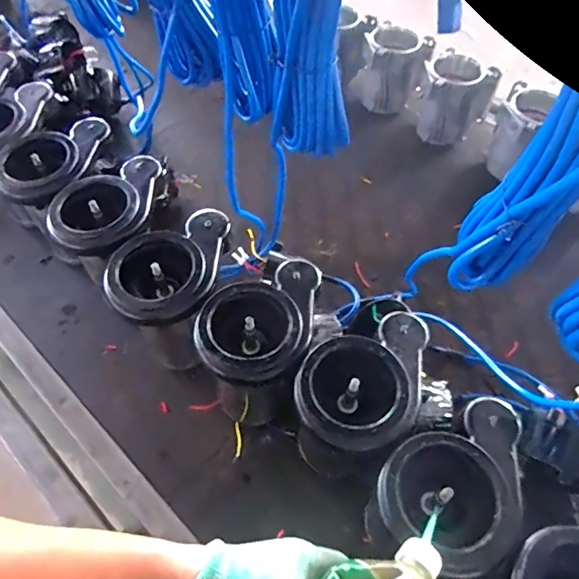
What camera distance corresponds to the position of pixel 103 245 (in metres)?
0.61

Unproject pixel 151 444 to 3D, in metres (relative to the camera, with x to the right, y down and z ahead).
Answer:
(-0.177, 0.200, 0.633)

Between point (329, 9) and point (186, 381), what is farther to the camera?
point (186, 381)

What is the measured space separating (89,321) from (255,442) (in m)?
0.31

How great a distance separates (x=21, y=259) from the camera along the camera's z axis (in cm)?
79.3

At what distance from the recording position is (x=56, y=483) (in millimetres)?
602

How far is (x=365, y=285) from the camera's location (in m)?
0.77

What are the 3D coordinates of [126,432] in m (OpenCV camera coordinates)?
(-0.213, 0.188, 0.644)

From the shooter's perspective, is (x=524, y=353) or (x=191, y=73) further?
(x=524, y=353)

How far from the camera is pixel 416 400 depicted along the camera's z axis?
0.48 meters

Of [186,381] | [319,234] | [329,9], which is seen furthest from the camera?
[319,234]

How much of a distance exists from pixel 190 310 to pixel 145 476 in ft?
0.73

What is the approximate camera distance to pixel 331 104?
16.14 inches

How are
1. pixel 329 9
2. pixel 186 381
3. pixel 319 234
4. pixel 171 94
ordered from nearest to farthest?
1. pixel 329 9
2. pixel 186 381
3. pixel 319 234
4. pixel 171 94

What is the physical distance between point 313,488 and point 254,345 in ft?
0.64

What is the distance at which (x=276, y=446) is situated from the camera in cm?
63.1

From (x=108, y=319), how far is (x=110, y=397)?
0.12 m

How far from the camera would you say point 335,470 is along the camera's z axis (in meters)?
0.60

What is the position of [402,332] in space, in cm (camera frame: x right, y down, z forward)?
(12.1, 4.6, 52.8)

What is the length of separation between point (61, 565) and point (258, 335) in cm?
30.9

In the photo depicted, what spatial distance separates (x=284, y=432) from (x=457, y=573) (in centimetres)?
27.5

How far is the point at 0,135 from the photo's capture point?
69.3 centimetres

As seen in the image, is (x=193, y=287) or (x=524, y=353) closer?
(x=193, y=287)
